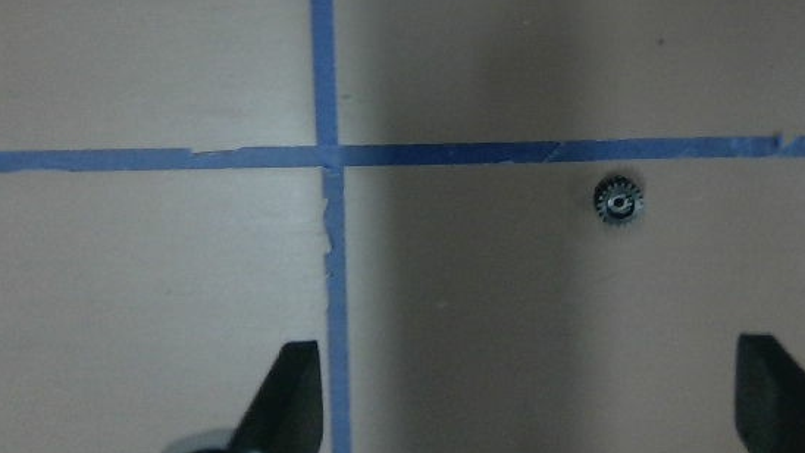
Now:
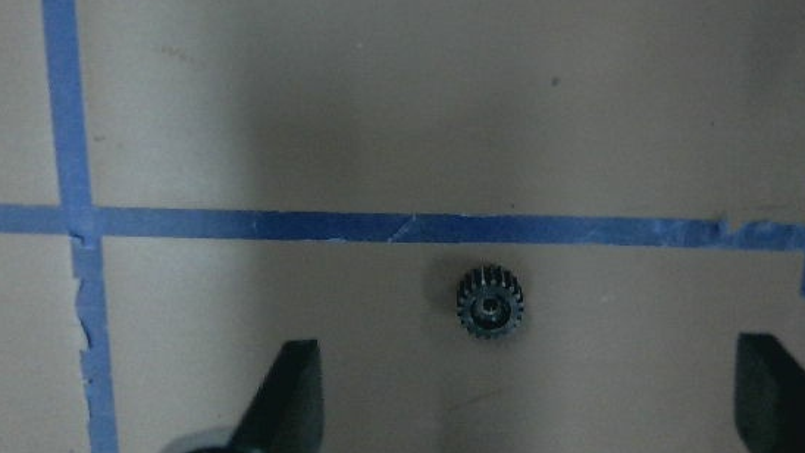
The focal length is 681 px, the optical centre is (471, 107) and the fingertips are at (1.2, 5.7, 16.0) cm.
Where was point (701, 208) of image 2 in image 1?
[764, 128]
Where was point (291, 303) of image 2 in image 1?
[475, 210]
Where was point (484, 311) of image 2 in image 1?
[615, 206]
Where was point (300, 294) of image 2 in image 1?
[482, 203]
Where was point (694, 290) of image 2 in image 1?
[761, 189]
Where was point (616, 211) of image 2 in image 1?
[704, 132]
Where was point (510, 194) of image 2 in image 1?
[630, 124]
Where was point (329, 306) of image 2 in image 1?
[503, 211]
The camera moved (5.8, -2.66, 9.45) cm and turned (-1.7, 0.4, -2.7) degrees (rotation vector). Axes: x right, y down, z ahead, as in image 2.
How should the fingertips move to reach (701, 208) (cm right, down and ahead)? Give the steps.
In image 1: (764, 128)
Lens distortion: small
Without the rotation = (764, 128) rotated by (1.7, -0.4, 2.7) degrees = (757, 121)
Shift in y = 121 - 208 = -87 px
Pixels from centre = 121 - 107 = 14 px
Depth = (focal length * move down - pixels from centre * move ahead) / shift = (681 * (-2.66) - 14 * 9.45) / (-87) = (-1811.46 - 132.3) / (-87) = -1943.76 / (-87) = 22.3 cm
Right of the camera = (x - centre x) * depth / focal length = (701 - 471) * 22.3 / 681 = 7.5 cm
Down from the camera = (y - centre y) * depth / focal length = (208 - 107) * 22.3 / 681 = 3.3 cm
From the fingertips = (right, down, depth) - fingertips = (7.5, 3.3, 22.3) - (1.2, 5.7, 16.0) = (6.3, -2.4, 6.3) cm
Between the fingers? no
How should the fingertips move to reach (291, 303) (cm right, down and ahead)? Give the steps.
In image 1: (475, 210)
Lens distortion: small
Without the rotation = (475, 210) rotated by (1.7, -0.4, 2.7) degrees = (466, 189)
Shift in x = 466 - 291 = 175 px
Pixels from centre = 466 - 471 = -5 px
Depth = (focal length * move right - pixels from centre * move ahead) / shift = (681 * 5.8 - (-5) * 9.45) / 175 = (3949.8 - (-47.25)) / 175 = 3997.05 / 175 = 22.8 cm
Right of the camera = (x - centre x) * depth / focal length = (291 - 471) * 22.8 / 681 = -6.0 cm
Down from the camera = (y - centre y) * depth / focal length = (303 - 107) * 22.8 / 681 = 6.6 cm
From the fingertips = (right, down, depth) - fingertips = (-6.0, 6.6, 22.8) - (1.2, 5.7, 16.0) = (-7.2, 0.9, 6.8) cm
Between the fingers? no
